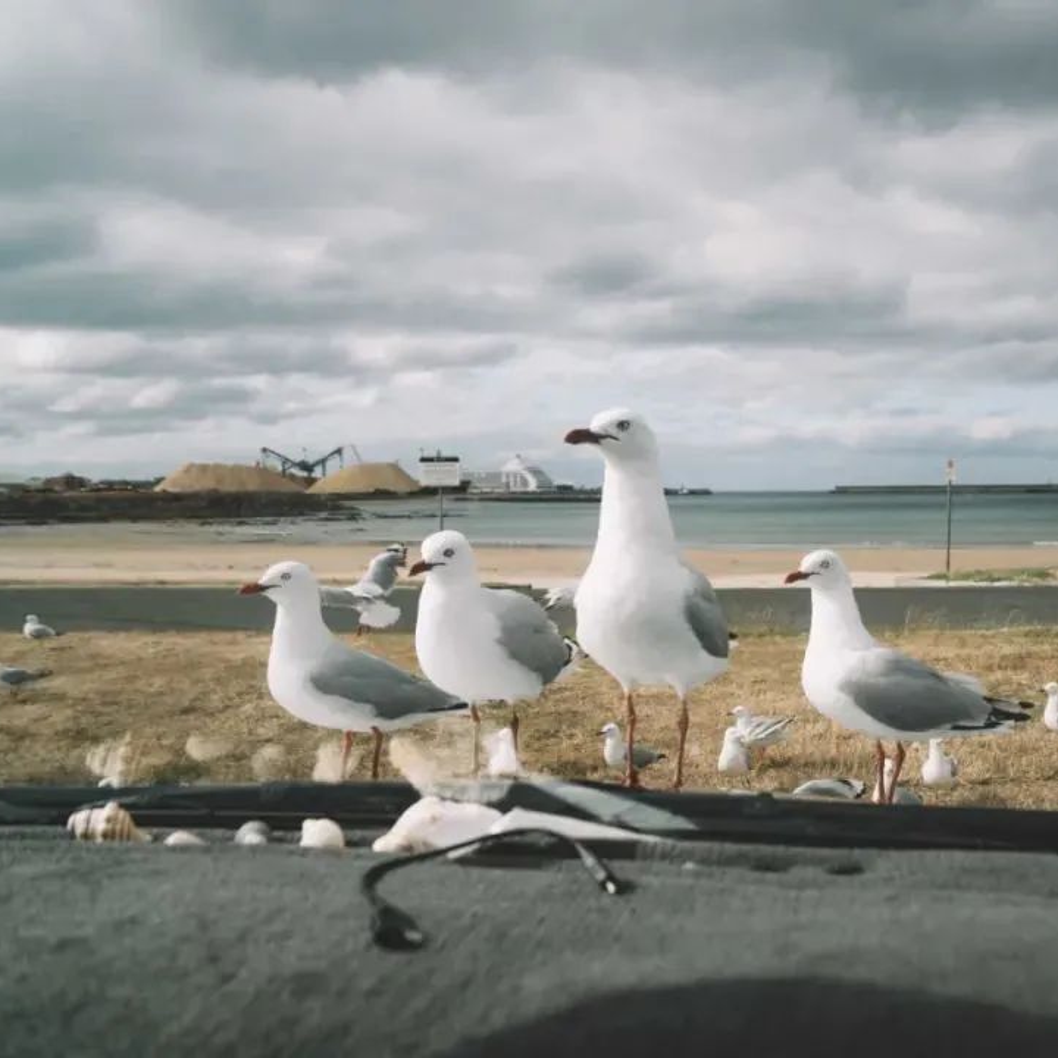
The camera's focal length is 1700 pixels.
the white shell near (437, 825) depth value	140 cm
the black cable near (410, 932) camera depth	110 cm
which farther the seagull near (645, 584) vs the spot at (12, 660)	the spot at (12, 660)
direct distance the white shell near (437, 825)–the black cable near (410, 932)	30 cm
